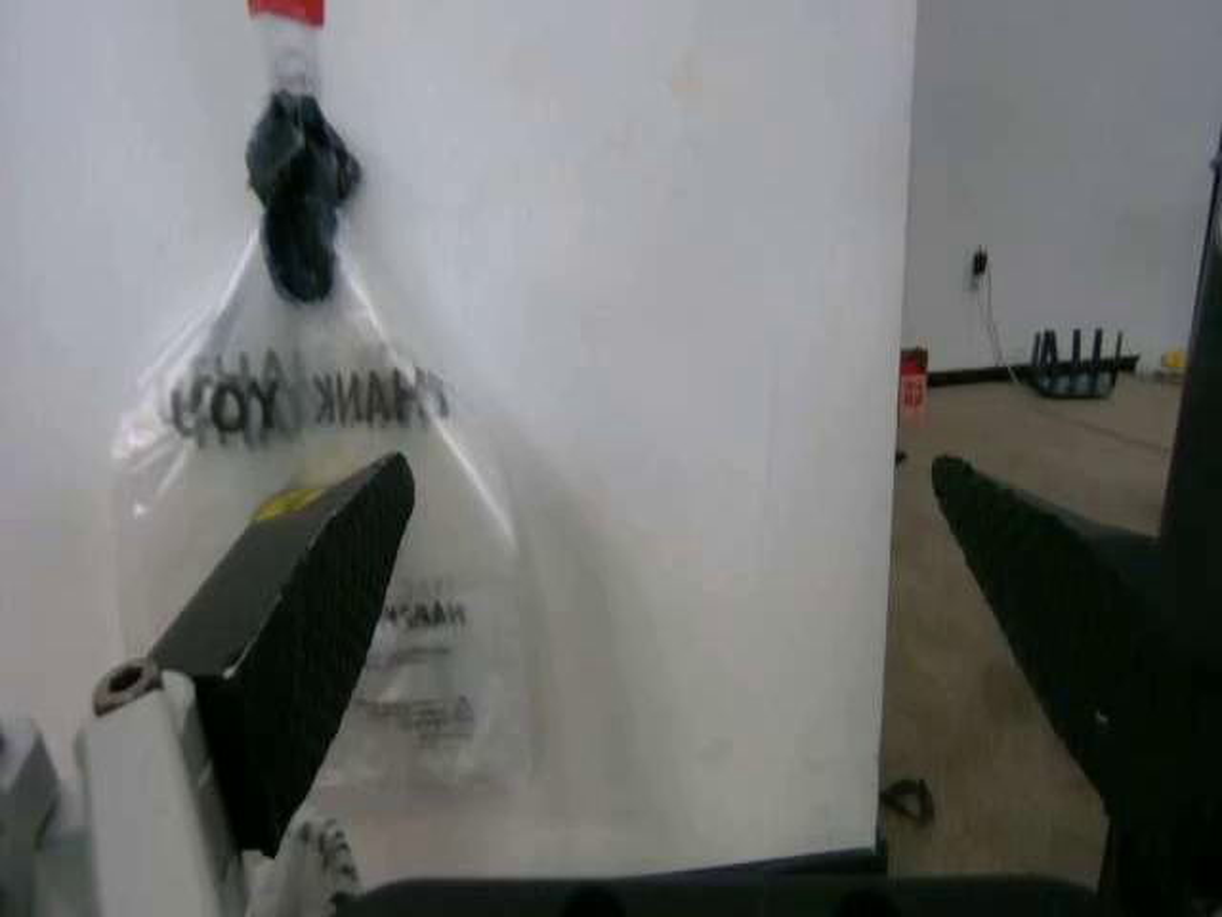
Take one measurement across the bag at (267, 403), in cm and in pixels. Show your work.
Real span ≈ 27.1 cm
Edge pixels: (129, 411), (459, 394)
Span in pixels = sqrt((459 - 129)^2 + (411 - 394)^2) = 330 px
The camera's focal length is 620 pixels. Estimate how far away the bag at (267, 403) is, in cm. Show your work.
Distance from the camera = focal length * real span / span in pixels = 620 * 27.1 / 330 = 50.9 cm
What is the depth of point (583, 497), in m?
0.564
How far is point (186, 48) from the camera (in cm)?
47.9
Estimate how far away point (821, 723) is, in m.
0.628
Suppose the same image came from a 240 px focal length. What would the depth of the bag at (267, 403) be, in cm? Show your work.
Distance from the camera = focal length * real span / span in pixels = 240 * 27.1 / 330 = 19.7 cm
